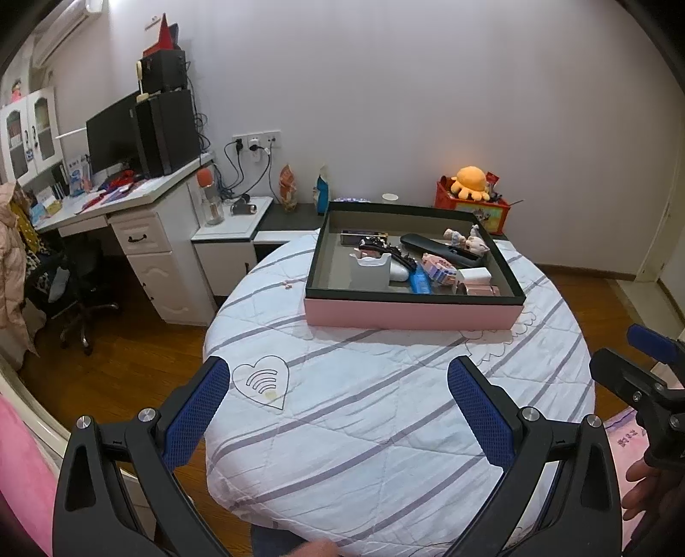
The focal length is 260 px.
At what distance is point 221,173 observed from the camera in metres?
1.218

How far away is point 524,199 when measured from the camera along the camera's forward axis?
3.891 ft

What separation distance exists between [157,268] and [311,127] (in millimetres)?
939

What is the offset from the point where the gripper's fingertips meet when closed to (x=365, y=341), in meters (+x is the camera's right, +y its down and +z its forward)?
(0.035, 0.036, 0.177)

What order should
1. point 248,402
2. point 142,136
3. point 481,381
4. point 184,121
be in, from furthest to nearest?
point 184,121 → point 142,136 → point 248,402 → point 481,381

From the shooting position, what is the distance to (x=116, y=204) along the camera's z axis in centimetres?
74.3

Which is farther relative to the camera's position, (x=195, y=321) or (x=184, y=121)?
(x=195, y=321)

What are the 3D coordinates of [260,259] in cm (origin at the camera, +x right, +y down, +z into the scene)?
(-33.5, -9.8, 113.3)

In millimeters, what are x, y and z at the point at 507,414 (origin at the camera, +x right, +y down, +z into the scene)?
(55, 42, 63)

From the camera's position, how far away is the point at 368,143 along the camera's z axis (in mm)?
1112

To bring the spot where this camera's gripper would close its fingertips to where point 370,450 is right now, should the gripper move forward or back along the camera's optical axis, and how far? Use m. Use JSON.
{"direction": "forward", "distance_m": 0.077}

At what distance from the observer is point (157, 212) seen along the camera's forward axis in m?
0.797

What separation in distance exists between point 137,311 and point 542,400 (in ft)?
5.961

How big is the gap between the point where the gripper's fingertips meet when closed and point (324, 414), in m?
0.144

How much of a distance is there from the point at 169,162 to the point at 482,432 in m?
1.217

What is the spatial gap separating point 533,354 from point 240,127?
1375 millimetres

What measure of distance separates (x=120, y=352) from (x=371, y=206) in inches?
58.34

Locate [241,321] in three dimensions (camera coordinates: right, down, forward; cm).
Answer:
(-12.4, 5.1, 32.9)

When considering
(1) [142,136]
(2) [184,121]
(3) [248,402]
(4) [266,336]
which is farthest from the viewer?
(2) [184,121]

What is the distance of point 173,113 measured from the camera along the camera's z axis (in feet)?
2.609

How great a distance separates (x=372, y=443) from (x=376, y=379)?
73 mm

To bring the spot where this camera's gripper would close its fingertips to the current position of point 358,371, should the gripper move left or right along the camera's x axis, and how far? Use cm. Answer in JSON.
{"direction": "right", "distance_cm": 2.5}

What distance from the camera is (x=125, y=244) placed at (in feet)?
2.834

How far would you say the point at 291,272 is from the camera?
400 millimetres

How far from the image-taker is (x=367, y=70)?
0.878 metres

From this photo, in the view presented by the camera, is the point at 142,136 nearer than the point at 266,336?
No

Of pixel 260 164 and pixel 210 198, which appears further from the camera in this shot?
pixel 260 164
